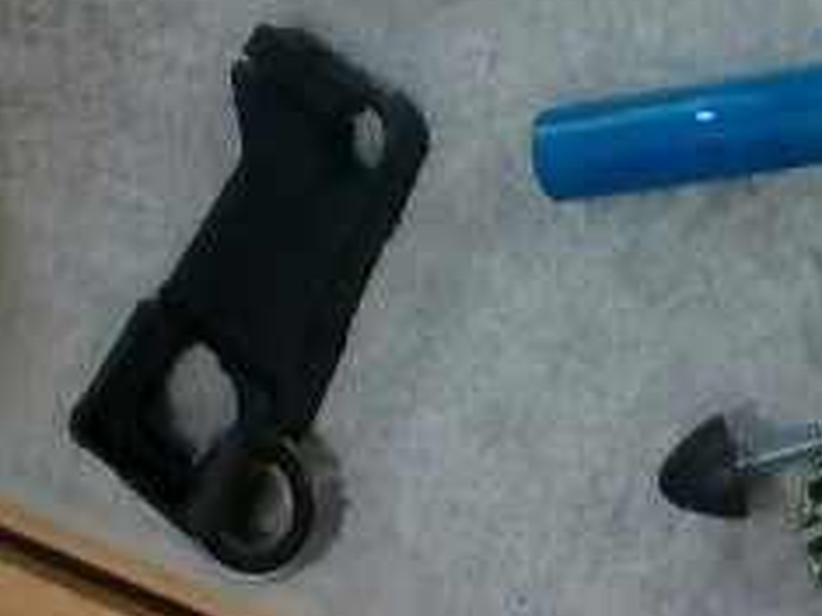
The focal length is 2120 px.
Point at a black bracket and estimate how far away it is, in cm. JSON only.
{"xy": [267, 281], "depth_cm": 41.3}
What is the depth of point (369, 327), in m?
0.420
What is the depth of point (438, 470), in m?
0.415
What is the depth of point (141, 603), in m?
0.440
